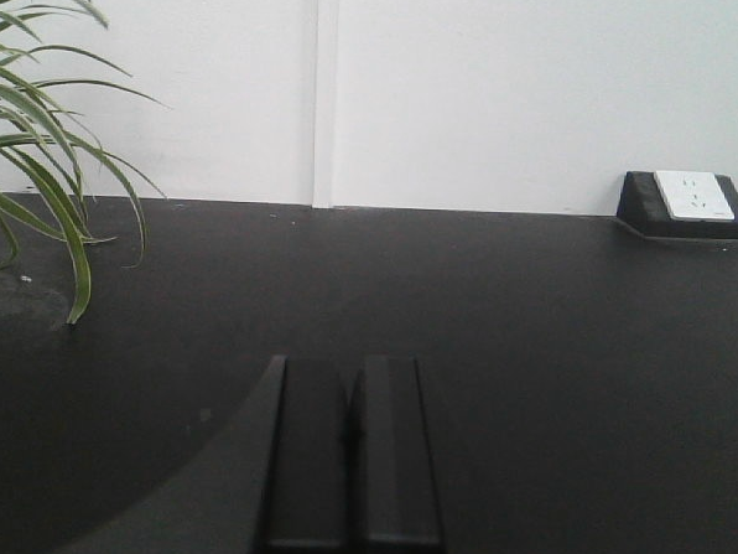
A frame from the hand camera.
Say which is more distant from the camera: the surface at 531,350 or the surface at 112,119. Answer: the surface at 112,119
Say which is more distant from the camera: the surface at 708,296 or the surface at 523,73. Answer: the surface at 523,73
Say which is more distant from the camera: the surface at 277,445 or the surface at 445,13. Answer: the surface at 445,13
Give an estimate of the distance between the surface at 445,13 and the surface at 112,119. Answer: 454 millimeters
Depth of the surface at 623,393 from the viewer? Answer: 466 millimeters
